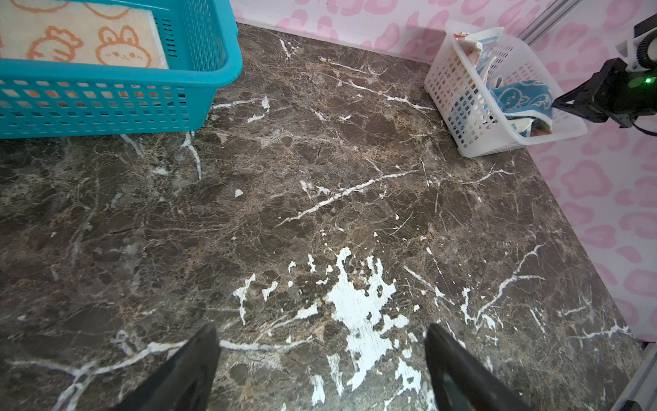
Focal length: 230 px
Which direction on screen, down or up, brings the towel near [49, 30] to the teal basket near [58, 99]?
down
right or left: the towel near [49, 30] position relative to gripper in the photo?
left
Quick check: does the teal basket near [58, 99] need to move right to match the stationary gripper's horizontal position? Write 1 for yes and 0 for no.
1
